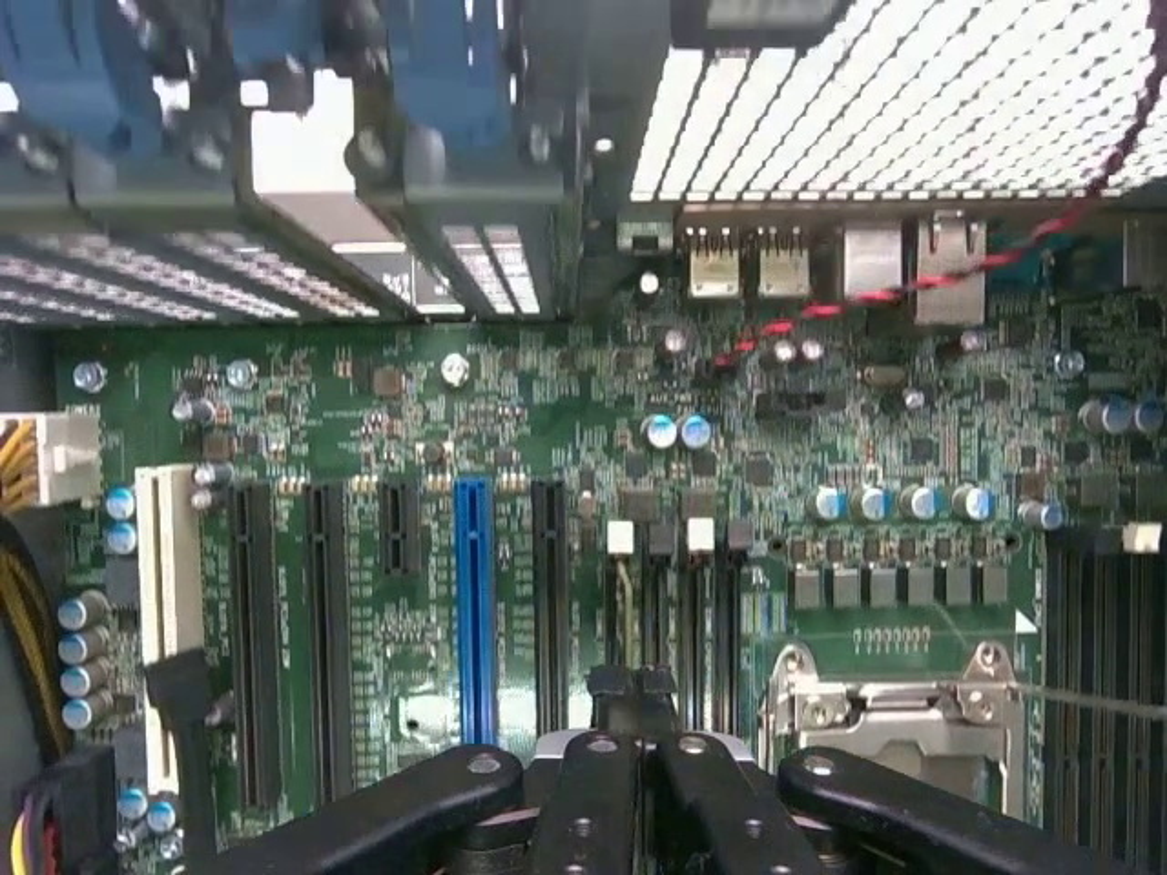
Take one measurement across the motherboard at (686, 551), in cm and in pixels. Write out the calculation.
Real size ~ 27.7 cm
Edges: (69, 585), (1045, 532)
Size in pixels = sqrt((1045 - 69)**2 + (585 - 532)**2) = 977 px
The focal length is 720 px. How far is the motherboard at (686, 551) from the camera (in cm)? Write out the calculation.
Depth = focal length * real size / size in pixels = 720 * 27.7 / 977 = 20.4 cm
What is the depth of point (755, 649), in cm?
20.3
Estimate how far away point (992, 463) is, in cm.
20.2
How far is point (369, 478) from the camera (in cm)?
20.0
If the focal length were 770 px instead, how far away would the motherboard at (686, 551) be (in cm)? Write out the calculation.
Depth = focal length * real size / size in pixels = 770 * 27.7 / 977 = 21.8 cm
